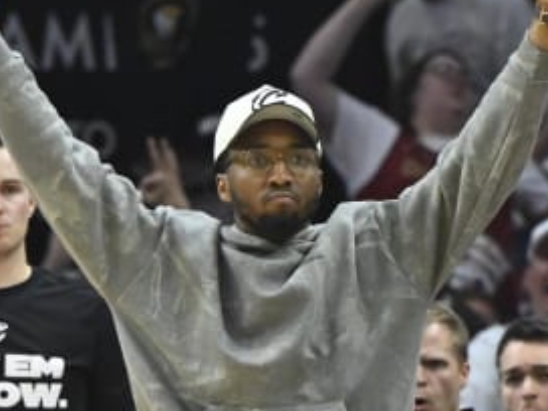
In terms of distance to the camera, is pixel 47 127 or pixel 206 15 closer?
pixel 47 127

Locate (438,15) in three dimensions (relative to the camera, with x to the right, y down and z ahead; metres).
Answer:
(0.66, -0.77, 23.95)

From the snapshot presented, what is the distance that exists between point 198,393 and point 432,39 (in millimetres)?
11864

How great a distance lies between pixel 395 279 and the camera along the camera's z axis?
12272mm

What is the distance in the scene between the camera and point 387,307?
12234mm

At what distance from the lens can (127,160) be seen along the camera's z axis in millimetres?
24032

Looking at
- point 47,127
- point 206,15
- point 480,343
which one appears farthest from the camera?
point 206,15

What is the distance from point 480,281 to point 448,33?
219 centimetres

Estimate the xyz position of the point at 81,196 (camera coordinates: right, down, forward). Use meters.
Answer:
(-0.39, -0.02, 12.19)

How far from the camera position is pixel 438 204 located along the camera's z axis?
482 inches

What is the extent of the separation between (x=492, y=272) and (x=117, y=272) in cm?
994

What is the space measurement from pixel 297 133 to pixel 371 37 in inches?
478

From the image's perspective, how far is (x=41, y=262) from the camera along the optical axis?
23651mm

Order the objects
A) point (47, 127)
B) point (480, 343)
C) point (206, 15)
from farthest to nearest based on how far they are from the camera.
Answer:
point (206, 15) > point (480, 343) > point (47, 127)

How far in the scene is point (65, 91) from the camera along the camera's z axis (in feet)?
79.1

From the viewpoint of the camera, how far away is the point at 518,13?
23979 millimetres

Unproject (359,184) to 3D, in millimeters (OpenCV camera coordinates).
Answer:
(333, -82, 23076)

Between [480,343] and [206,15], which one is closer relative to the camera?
[480,343]

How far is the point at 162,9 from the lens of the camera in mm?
24087

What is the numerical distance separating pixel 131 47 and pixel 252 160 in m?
12.0

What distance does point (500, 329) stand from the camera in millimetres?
20024

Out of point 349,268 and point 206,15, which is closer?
point 349,268

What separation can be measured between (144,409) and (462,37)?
11.7 m
